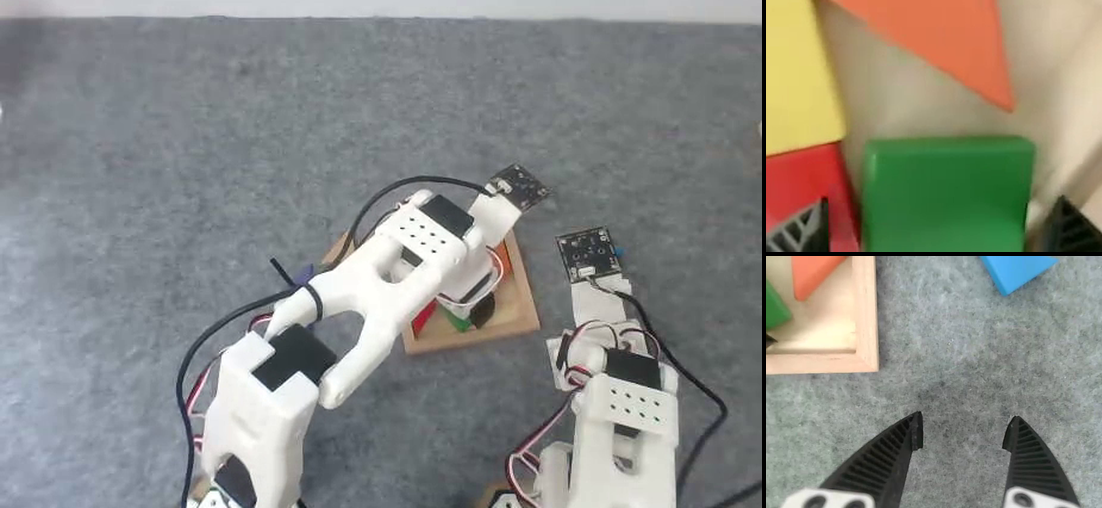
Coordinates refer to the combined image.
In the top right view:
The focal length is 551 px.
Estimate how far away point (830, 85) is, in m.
0.112
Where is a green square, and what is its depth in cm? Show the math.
Pixel: (946, 216)
Endpoints: (861, 222), (1025, 219)
Apparent size = √((1025 − 861)² + (222 − 219)²) = 164 px
Physical size ≈ 3.6 cm
Distance = focal length × physical size ÷ apparent size = 551 × 3.6 ÷ 164 = 12.1 cm
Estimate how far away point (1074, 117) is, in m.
0.123
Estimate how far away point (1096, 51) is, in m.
0.118
